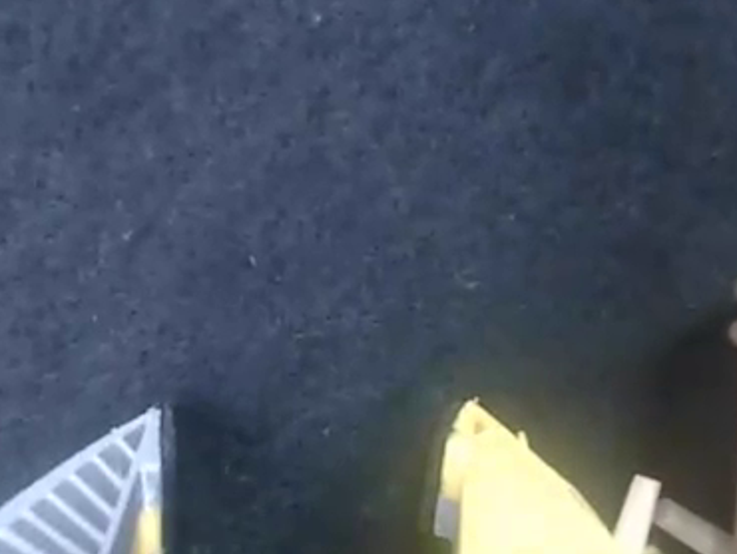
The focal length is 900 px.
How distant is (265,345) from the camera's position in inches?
4.83

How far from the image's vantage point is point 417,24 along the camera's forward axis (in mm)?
125

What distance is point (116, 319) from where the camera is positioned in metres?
0.117

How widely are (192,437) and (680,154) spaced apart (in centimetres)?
8.0

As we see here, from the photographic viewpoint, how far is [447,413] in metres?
0.130

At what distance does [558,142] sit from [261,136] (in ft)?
0.137

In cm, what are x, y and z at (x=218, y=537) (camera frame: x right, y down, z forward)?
(-2.1, 3.6, 12.3)

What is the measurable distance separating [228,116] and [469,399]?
5.2 cm

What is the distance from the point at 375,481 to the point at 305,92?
55 millimetres

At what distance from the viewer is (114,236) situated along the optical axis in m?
0.117

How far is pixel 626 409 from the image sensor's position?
13.7 centimetres

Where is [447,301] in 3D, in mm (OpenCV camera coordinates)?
(11, 4, 129)

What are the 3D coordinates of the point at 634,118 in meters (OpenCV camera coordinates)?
(0.037, -0.022, 0.134)

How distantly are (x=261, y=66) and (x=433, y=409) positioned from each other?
5.3 centimetres

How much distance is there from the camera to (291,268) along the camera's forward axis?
123mm

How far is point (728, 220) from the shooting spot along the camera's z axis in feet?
0.453

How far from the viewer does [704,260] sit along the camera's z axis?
13.8cm

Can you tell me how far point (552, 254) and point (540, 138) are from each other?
16mm
